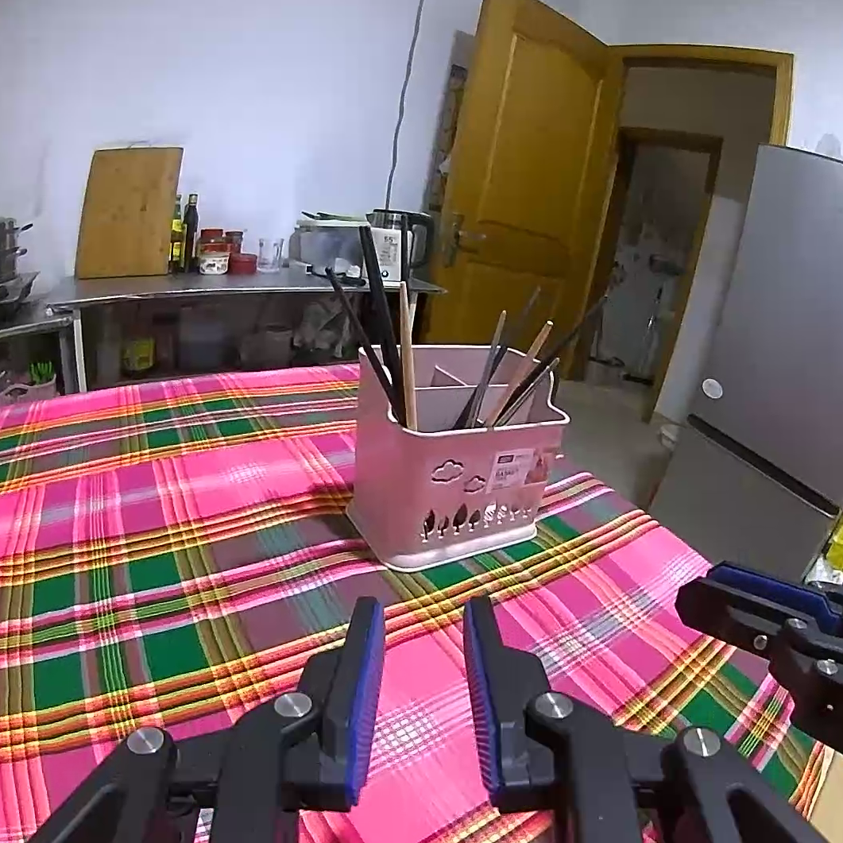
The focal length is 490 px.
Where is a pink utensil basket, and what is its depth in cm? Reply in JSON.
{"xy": [435, 493], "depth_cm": 33.6}
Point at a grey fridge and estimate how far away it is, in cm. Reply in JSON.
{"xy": [753, 508], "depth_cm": 101.0}
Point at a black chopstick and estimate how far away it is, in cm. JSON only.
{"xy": [523, 390], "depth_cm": 33.3}
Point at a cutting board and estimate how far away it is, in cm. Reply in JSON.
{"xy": [126, 214], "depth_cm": 115.2}
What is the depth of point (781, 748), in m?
0.239
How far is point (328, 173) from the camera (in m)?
1.499
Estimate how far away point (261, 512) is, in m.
0.384
